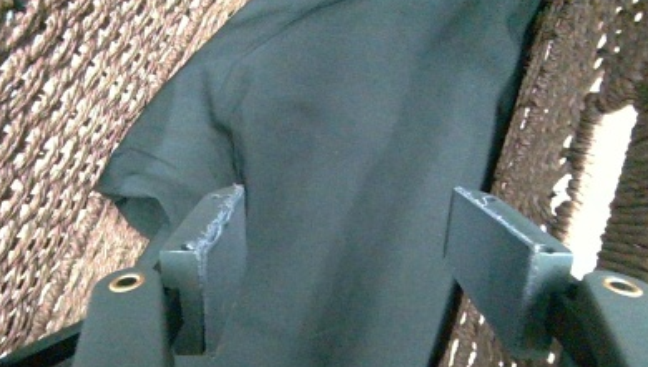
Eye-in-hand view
Pixel (80, 60) vs pixel (157, 47), which is nearer the lens?
Pixel (80, 60)
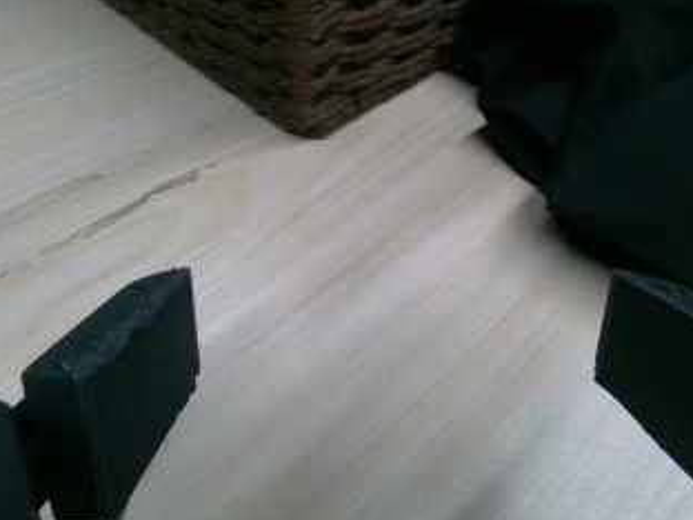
Pixel (249, 61) vs the garment at pixel (685, 138), which is nearer the lens?
The garment at pixel (685, 138)
